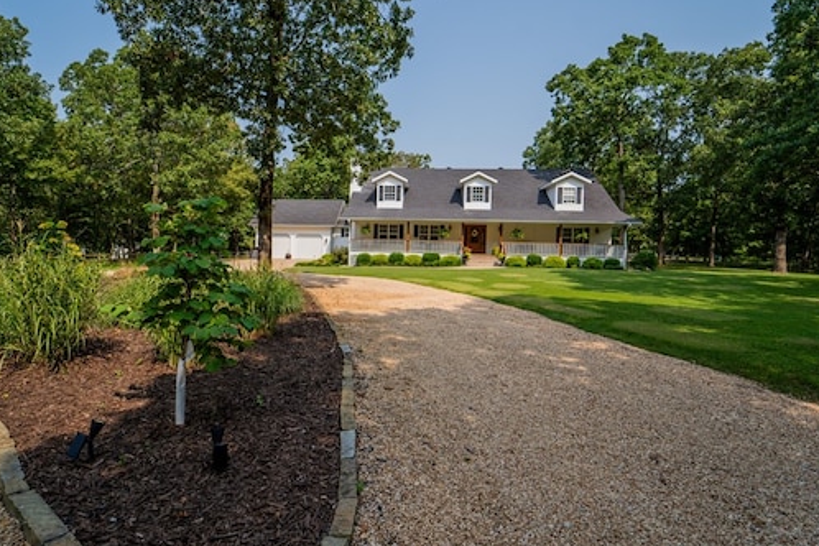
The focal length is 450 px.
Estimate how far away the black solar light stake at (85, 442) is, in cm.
281.6
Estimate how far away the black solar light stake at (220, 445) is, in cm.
276.0
